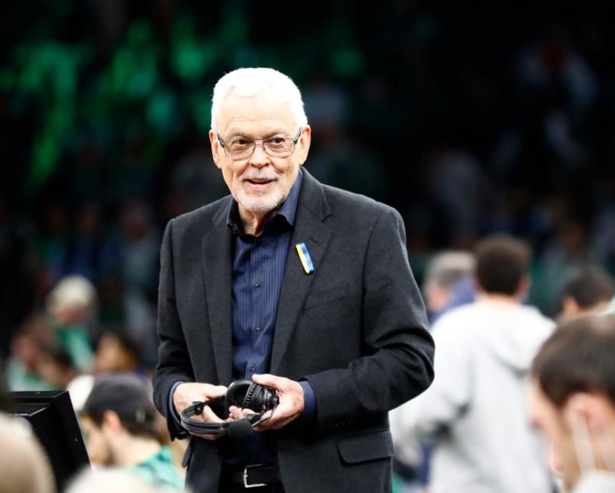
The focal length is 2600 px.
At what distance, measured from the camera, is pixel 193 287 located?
7.61 m

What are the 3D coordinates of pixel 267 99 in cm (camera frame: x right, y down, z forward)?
(-11, -41, 728)

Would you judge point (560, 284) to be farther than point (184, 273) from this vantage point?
Yes

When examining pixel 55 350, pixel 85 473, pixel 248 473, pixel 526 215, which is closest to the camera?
pixel 85 473

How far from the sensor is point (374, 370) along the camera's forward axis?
23.4 ft

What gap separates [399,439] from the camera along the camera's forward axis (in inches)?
529

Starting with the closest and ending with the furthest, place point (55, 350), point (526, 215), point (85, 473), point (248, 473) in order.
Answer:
1. point (85, 473)
2. point (248, 473)
3. point (55, 350)
4. point (526, 215)

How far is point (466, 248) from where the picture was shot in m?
22.2

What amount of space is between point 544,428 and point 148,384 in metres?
10.4

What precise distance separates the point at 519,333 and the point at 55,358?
251 inches

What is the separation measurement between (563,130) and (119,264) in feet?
14.2

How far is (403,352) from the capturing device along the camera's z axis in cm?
721

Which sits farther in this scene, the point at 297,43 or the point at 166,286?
the point at 297,43

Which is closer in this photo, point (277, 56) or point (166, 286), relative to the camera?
point (166, 286)

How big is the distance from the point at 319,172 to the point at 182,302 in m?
15.5

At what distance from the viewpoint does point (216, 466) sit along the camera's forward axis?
285 inches

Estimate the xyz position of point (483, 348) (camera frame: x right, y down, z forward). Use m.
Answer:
(0.79, 0.45, 11.64)

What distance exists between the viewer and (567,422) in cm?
475

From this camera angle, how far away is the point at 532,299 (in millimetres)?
21492

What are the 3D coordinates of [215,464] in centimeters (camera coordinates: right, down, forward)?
(-26, 61, 726)

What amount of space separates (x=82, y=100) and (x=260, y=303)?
1845 centimetres

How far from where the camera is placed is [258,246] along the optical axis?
298 inches

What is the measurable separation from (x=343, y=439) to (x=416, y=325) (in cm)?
37
